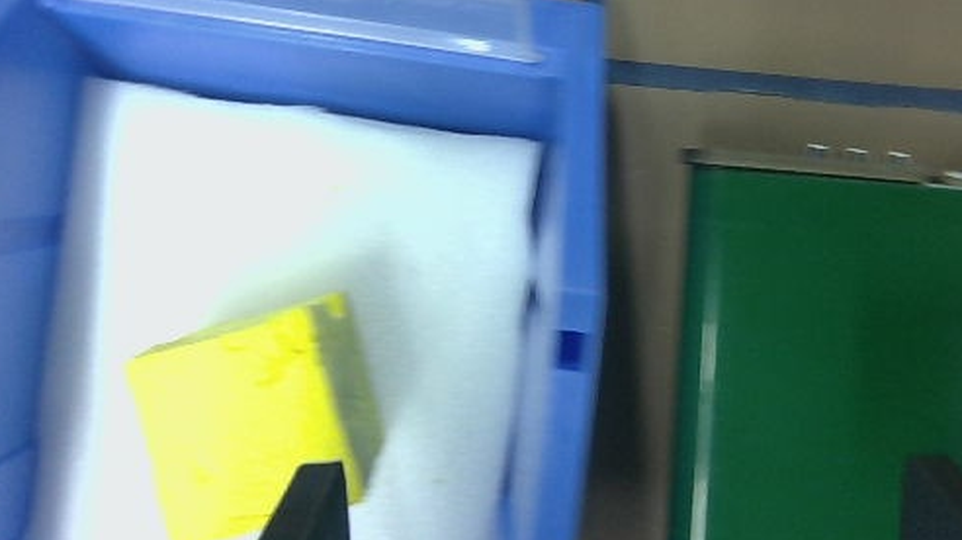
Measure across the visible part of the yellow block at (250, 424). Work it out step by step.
Physical span ≈ 7.1 cm
Opposite edges: (152, 452), (370, 391)
Apparent span = √((370 − 152)² + (452 − 391)²) = 226 px
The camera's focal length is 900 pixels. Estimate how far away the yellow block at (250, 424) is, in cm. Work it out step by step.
Depth = focal length × physical span / apparent span = 900 × 7.1 / 226 = 28.3 cm
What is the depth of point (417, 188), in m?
0.335
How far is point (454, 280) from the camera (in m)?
0.335
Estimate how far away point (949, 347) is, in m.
0.305
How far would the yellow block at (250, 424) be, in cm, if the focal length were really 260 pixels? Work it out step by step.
Depth = focal length × physical span / apparent span = 260 × 7.1 / 226 = 8.2 cm
